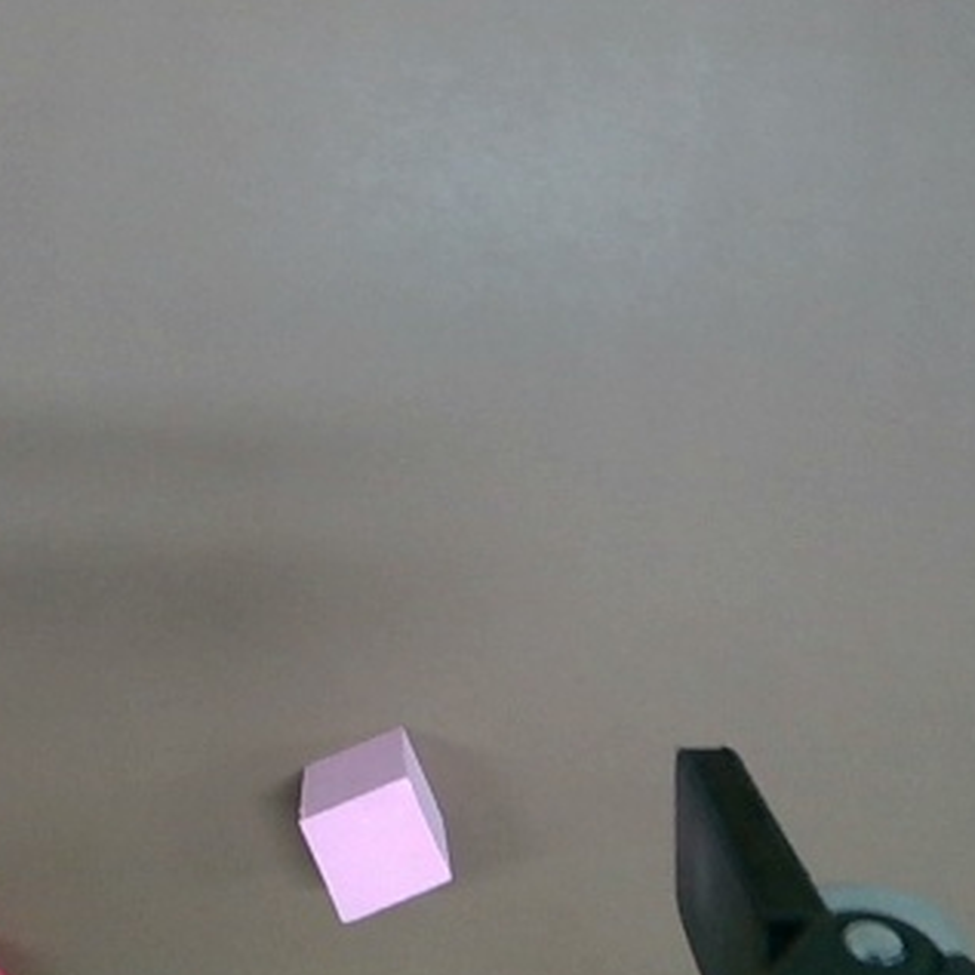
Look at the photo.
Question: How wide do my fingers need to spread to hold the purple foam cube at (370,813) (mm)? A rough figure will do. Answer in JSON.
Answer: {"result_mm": 66}

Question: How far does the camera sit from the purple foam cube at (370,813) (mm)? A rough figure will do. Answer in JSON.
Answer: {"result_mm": 592}

